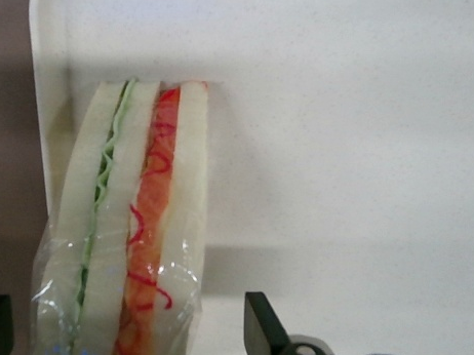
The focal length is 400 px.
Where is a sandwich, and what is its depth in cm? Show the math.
Position in the image: (120, 258)
Endpoints: (43, 239), (203, 252)
Span in the image = sqrt((203 - 43)**2 + (252 - 239)**2) = 161 px
True span ~ 5.2 cm
Distance = focal length * true span / span in the image = 400 * 5.2 / 161 = 12.9 cm
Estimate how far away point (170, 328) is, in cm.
11.8
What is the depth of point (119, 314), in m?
0.115
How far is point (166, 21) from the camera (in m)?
0.160
